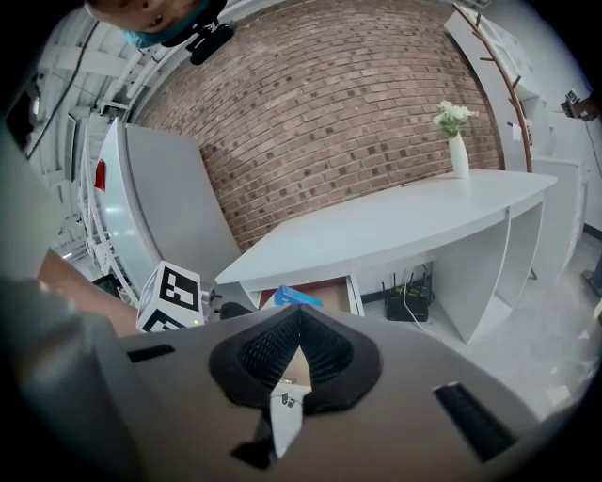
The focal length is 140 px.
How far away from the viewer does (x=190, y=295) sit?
0.139 metres

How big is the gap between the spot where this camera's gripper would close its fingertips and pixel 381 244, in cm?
20.1

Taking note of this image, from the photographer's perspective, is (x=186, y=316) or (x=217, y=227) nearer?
(x=186, y=316)

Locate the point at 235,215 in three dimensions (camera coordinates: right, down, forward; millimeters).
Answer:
(-444, -169, 915)

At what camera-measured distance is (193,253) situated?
1.901ft

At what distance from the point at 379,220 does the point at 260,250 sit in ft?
1.190

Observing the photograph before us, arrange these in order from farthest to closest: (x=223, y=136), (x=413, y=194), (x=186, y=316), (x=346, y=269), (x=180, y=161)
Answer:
(x=223, y=136) → (x=180, y=161) → (x=413, y=194) → (x=346, y=269) → (x=186, y=316)

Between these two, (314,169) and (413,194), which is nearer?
(413,194)

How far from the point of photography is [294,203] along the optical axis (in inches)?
32.48

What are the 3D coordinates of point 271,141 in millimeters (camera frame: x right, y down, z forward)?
(-169, -561, 714)

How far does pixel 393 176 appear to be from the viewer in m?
0.674

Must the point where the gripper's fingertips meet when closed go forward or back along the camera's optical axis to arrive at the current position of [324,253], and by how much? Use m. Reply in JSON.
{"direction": "forward", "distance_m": 0.176}

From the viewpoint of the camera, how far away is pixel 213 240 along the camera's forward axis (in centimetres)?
72.7

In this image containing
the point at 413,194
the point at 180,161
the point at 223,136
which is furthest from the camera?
the point at 223,136

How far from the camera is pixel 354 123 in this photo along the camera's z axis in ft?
2.005

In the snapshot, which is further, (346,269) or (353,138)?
(353,138)

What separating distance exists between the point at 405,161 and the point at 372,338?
92.9cm

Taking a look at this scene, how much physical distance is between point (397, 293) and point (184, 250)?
126.3cm

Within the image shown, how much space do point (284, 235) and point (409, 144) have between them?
83.8 cm

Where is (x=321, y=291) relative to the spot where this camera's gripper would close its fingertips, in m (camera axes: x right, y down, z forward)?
(0.074, 0.117, 0.350)

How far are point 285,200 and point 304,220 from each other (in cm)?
23.8

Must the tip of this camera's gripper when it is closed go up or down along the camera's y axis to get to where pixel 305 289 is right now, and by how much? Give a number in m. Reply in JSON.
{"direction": "down", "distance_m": 0.119}

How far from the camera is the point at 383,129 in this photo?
23.33 inches

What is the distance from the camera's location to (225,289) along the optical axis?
686mm

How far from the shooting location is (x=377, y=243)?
24.2cm

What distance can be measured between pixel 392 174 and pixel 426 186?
240mm

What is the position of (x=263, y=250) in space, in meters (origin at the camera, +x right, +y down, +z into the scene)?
(-0.117, 0.034, 0.440)
